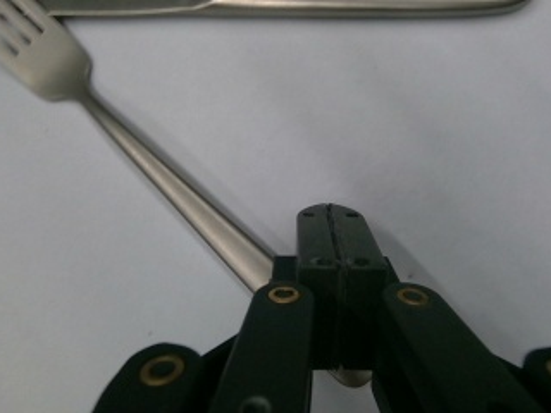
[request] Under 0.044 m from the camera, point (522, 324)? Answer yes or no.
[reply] No
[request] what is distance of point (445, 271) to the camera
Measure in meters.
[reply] 0.105
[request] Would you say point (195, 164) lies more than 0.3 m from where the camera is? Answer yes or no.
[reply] No
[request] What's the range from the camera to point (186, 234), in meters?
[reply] 0.117
